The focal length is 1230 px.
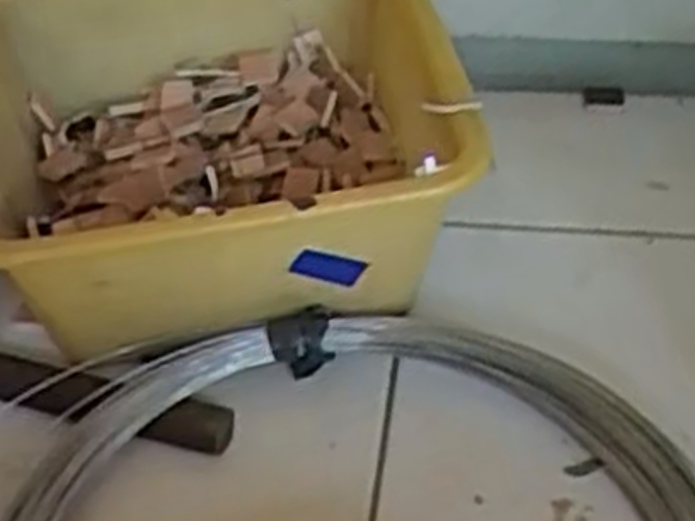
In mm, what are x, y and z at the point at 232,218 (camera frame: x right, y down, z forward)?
(-53, -19, 571)

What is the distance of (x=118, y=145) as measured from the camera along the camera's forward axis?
0.738m

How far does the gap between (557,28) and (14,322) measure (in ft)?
1.285

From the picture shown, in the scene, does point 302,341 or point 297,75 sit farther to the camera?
point 297,75

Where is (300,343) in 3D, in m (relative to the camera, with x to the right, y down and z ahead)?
(-0.025, 0.043, 0.645)

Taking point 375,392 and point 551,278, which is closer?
point 375,392

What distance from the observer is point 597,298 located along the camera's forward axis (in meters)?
0.731

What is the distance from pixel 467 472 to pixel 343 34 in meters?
0.328

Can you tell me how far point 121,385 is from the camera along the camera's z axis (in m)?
0.635

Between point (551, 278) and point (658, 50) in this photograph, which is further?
point (658, 50)

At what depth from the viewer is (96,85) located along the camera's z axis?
2.649 feet

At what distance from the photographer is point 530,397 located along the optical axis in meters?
0.635

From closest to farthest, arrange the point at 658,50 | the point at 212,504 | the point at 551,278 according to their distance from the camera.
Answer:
the point at 212,504
the point at 551,278
the point at 658,50

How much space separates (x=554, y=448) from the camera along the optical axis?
62.4cm

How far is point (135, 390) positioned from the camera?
0.632 metres

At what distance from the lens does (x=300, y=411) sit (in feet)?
2.122

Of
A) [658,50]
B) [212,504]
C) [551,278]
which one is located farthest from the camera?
[658,50]

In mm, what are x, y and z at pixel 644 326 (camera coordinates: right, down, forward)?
(170, 37, 721)

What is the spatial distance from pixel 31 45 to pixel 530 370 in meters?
0.369

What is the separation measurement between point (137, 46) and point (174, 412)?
0.268m

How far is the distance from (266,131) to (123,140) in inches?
3.44

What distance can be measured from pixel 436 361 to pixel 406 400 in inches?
1.03

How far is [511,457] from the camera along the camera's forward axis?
623 millimetres
